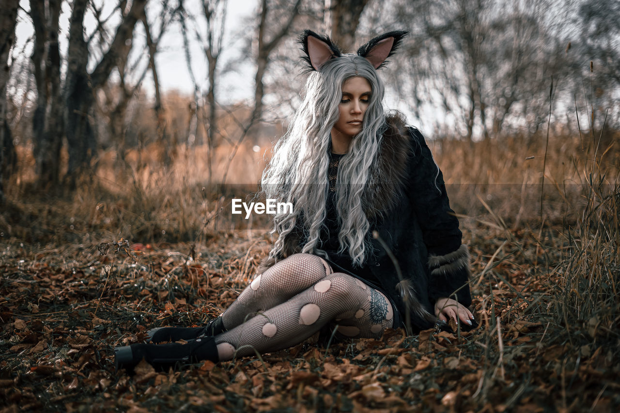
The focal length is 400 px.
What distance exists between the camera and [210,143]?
12.5ft

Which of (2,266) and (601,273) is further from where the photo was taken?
(2,266)

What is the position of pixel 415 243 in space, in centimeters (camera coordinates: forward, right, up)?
(194, 51, -18)

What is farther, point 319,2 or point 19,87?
point 319,2

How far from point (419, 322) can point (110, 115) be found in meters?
3.61

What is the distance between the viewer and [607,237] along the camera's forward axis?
1.75m

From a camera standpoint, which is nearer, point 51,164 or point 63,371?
point 63,371

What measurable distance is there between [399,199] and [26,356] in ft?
6.14

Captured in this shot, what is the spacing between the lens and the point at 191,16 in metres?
4.45

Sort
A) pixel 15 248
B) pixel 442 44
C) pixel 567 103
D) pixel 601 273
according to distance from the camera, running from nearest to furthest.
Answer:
pixel 601 273
pixel 15 248
pixel 567 103
pixel 442 44

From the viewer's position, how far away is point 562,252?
174cm

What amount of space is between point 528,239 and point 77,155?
5137 millimetres

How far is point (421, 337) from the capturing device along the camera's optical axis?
1.71 meters

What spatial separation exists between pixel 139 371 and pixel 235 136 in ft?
39.5

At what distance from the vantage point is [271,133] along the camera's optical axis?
72.7ft

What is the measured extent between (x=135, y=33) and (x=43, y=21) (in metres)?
1.27

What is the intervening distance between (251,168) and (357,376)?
543 centimetres

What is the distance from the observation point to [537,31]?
5.59 m

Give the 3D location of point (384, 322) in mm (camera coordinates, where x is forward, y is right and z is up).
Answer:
(1785, 330, -514)

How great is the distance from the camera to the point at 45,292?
8.22ft

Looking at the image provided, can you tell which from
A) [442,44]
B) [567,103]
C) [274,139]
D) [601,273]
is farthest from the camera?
[442,44]

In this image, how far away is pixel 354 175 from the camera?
1.98m

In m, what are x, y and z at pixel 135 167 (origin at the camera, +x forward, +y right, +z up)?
(4.04, -1.75, 0.39)
